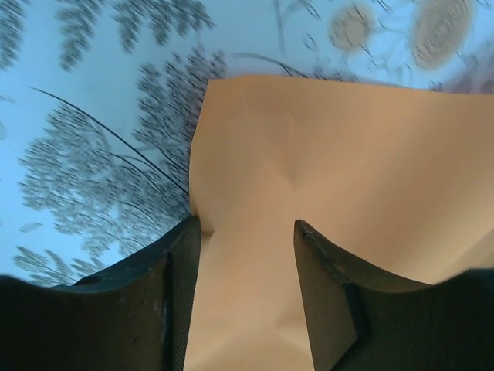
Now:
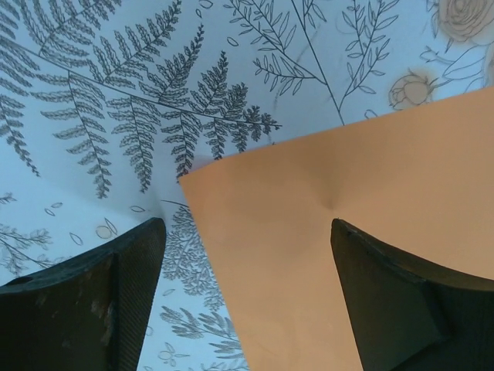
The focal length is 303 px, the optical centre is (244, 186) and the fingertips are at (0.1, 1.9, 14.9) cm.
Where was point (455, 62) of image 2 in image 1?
[390, 9]
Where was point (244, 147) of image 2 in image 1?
[164, 40]
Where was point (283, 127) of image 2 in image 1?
[218, 29]
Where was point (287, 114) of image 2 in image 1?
[224, 12]
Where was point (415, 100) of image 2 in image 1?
[353, 42]
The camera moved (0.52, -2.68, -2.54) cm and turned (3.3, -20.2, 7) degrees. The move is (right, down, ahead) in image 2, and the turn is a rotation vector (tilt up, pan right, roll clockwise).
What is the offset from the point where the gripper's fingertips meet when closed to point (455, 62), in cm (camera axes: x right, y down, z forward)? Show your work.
Match in image 1: (390, 9)
Lens distortion: small
With the camera's turn undone = (390, 9) rotated by (-3.3, 20.2, -7) degrees = (515, -39)
Disparity in y = -39 - 62 = -101 px
Pixels from centre = -39 - 186 = -225 px
Depth = (focal length * move down - pixels from centre * move ahead) / disparity = (303 * (-2.68) - (-225) * (-2.54)) / (-101) = (-812.04 - 571.5) / (-101) = -1383.54 / (-101) = 13.7 cm
Right of the camera ≈ 9.7 cm
Down from the camera ≈ -5.7 cm
Offset = (right, down, depth) - fingertips = (9.7, -5.7, 13.7) - (0.1, 1.9, 14.9) = (9.6, -7.6, -1.2) cm
Would closing now pinch that exact spot? no
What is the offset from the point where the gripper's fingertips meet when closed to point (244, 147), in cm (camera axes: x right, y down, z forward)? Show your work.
Match in image 1: (164, 40)
Lens distortion: small
With the camera's turn undone = (164, 40) rotated by (-3.3, 20.2, -7) degrees = (258, 70)
Disparity in y = 70 - 147 = -77 px
Pixels from centre = 70 - 186 = -116 px
Depth = (focal length * move down - pixels from centre * move ahead) / disparity = (303 * (-2.68) - (-116) * (-2.54)) / (-77) = (-812.04 - 294.64) / (-77) = -1106.68 / (-77) = 14.4 cm
Right of the camera = (x - centre x) * depth / focal length = (244 - 244) * 14.4 / 303 = 0.0 cm
Down from the camera = (y - centre y) * depth / focal length = (147 - 186) * 14.4 / 303 = -1.9 cm
Offset = (right, down, depth) - fingertips = (0.0, -1.9, 14.4) - (0.1, 1.9, 14.9) = (-0.1, -3.8, -0.5) cm
Would closing now pinch that exact spot? no
